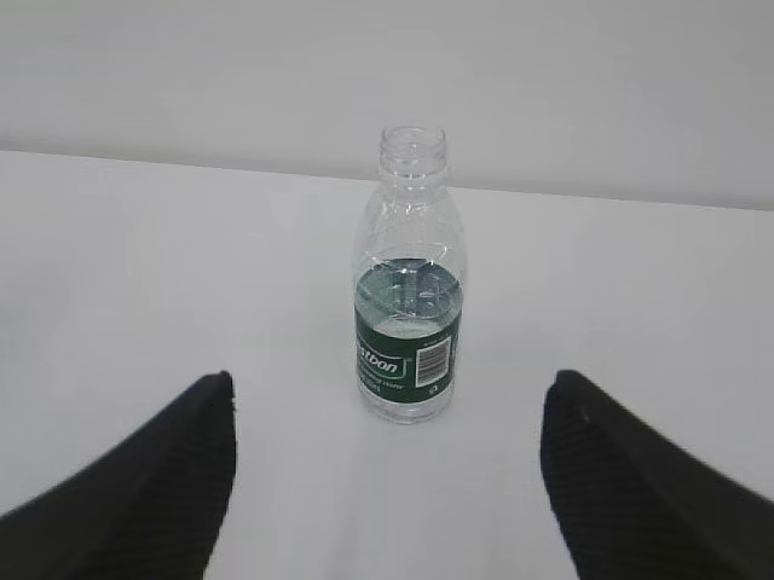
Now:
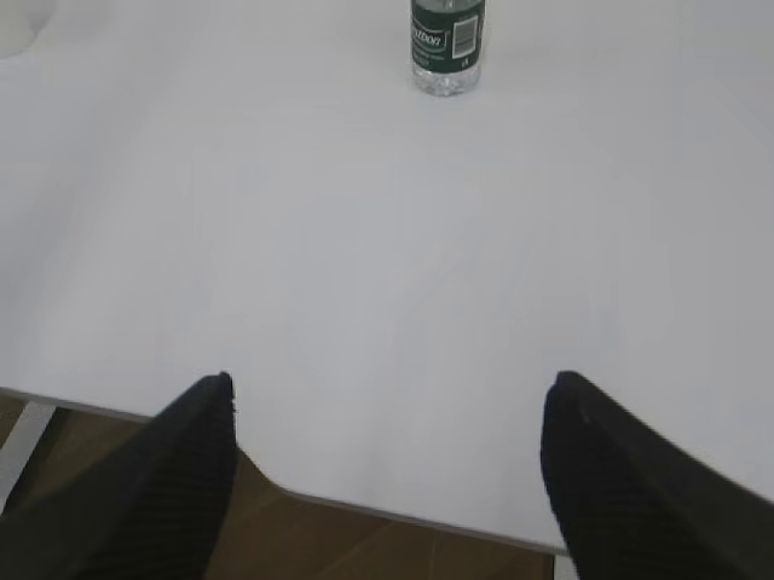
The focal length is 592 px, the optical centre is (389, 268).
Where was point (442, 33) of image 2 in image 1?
[400, 360]
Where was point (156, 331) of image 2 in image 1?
out of view
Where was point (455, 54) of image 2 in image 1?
[419, 383]
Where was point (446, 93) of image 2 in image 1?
[410, 422]
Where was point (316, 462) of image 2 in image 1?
out of view
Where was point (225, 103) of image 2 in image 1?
[81, 442]
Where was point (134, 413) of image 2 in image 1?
out of view
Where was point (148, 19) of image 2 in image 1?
[7, 300]
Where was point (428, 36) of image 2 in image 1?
[380, 361]
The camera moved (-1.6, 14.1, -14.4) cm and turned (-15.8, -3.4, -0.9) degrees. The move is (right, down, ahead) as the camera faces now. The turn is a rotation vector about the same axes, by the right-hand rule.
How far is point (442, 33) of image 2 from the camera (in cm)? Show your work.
Same point in image 1: (400, 360)
Lens distortion: small
With the camera's turn undone = (400, 360) rotated by (15.8, 3.4, 0.9) degrees = (435, 196)
Disparity in y = 196 − 33 = 163 px
Pixels from centre = 196 − 268 = -72 px
Depth = (focal length × move down − pixels from centre × move ahead) / disparity = (592 × 14.1 − (-72) × (-14.4)) / 163 = (8347.2 − 1036.8) / 163 = 7310.4 / 163 = 44.8 cm
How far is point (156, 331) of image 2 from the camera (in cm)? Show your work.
Same point in image 1: out of view, so can't triangulate
Depth by eye ≈ 39.0 cm
